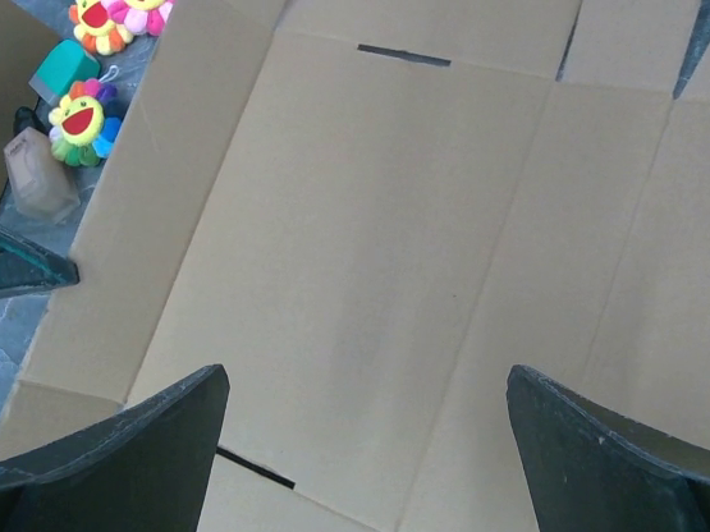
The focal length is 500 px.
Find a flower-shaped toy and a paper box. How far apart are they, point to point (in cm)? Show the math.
Flower-shaped toy: pixel (86, 124), depth ≈ 38.2 cm
Paper box: pixel (358, 203), depth ≈ 30.0 cm
Offset across the image ≈ 22.7 cm
Depth offset = 38.2 - 30.0 = 8.2 cm
Distance = sqrt(offset across the image^2 + depth offset^2) = sqrt(22.7^2 + 8.2^2) = 24.1 cm
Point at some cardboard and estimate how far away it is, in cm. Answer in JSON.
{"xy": [7, 41], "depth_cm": 40.3}
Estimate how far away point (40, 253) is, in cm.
26.7
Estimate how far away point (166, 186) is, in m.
0.330
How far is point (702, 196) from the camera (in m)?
0.234
